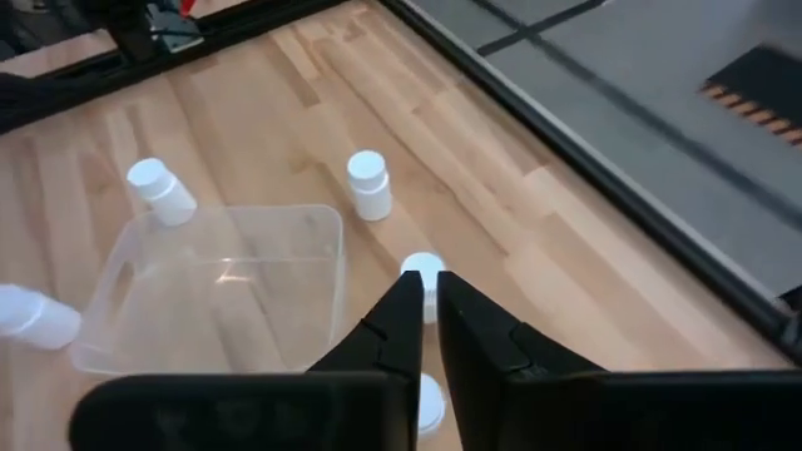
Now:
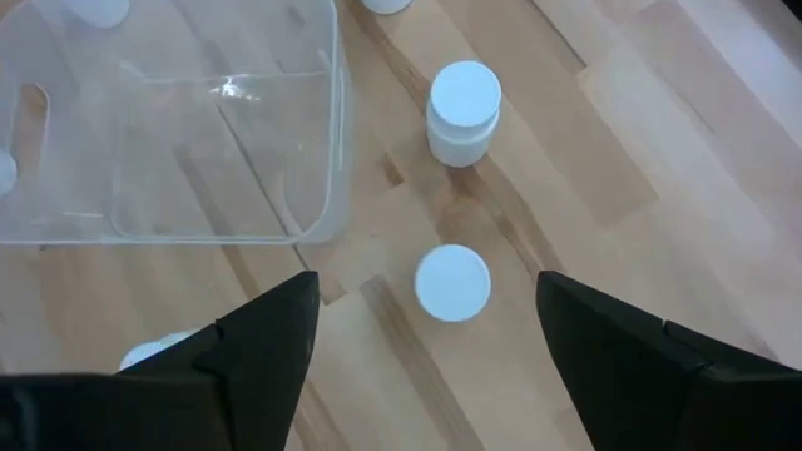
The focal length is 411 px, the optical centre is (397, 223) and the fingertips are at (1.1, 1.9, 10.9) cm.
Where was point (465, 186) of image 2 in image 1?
[429, 338]
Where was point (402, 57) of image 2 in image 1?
[383, 248]
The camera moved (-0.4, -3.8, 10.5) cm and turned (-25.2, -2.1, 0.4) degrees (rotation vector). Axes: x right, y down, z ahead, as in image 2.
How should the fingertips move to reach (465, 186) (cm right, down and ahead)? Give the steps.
In image 1: (429, 338)
Lens distortion: small, but the shift is too small to rely on once the turn is undone
Depth by eye ≈ 28.4 cm
Right of the camera = (x − centre x) × depth / focal length = (465 − 397) × 28.4 / 411 = 4.7 cm
Down from the camera = (y − centre y) × depth / focal length = (186 − 223) × 28.4 / 411 = -2.6 cm
Offset = (right, down, depth) − fingertips = (4.7, -2.6, 28.4) − (1.1, 1.9, 10.9) = (3.6, -4.5, 17.5) cm
Would the fingertips close on that exact spot? no
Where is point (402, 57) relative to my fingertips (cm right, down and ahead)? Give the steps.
In image 1: (383, 248)
Lens distortion: small
With the camera's turn undone = (383, 248) rotated by (25.2, 2.1, -0.4) degrees = (397, 59)
Shift in x = 397 − 402 = -5 px, too small to triangulate
Depth by eye ≈ 29.8 cm
Right of the camera ≈ 0.4 cm
Down from the camera ≈ -12.2 cm
Offset = (right, down, depth) − fingertips = (0.4, -12.2, 29.8) − (1.1, 1.9, 10.9) = (-0.7, -14.1, 18.9) cm
Would the fingertips close on that exact spot? no
